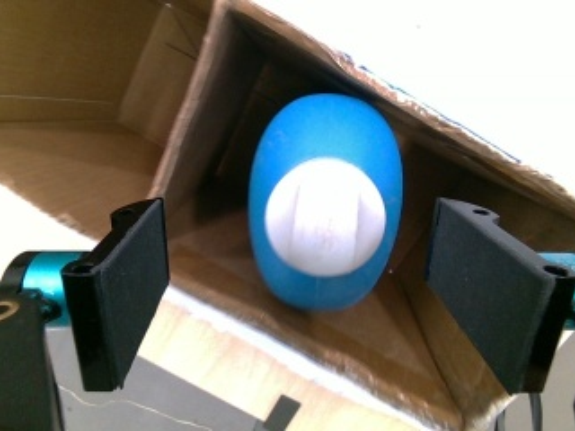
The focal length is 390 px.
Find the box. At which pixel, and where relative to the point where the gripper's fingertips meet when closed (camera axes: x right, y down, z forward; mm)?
[26, 169], offset (-113, -27, 44)

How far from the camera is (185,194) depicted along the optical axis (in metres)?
0.205

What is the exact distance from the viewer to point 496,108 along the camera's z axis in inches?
10.86

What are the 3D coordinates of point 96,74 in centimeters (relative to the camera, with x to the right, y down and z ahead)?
(-12.4, -9.1, 24.4)

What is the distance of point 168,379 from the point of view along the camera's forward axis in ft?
3.890

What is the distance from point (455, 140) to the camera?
0.422 ft

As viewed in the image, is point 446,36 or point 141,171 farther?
point 446,36

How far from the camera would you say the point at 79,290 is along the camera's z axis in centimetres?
6.6

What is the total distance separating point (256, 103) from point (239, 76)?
89 mm

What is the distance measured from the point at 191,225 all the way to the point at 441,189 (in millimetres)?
189

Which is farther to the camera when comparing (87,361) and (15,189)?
(15,189)

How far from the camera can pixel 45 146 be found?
0.618 ft

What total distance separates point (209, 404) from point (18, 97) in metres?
1.206

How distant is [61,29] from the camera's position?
0.195 m

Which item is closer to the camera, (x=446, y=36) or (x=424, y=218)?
(x=446, y=36)

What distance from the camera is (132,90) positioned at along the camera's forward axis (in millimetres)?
290

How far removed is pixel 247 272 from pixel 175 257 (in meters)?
0.036

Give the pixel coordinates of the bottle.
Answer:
(324, 203)

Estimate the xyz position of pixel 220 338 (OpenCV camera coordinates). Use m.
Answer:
(-0.064, 0.115, 0.362)
